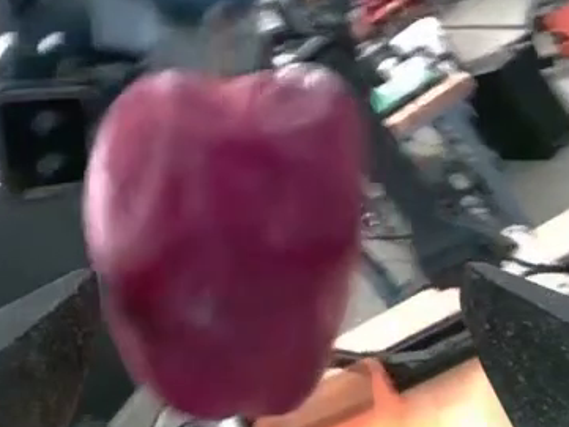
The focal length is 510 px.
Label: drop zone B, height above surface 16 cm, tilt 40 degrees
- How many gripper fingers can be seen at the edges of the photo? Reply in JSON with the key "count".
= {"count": 2}
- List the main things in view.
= red apple-like object, dark gripper fingers, orange surface, blurry clutter
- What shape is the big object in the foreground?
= It is rounded, with a lobed top and a narrower bottom, like an apple.
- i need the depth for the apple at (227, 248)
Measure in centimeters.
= 8.9
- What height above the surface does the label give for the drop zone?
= 16 cm
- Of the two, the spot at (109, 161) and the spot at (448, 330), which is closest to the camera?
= spot at (109, 161)
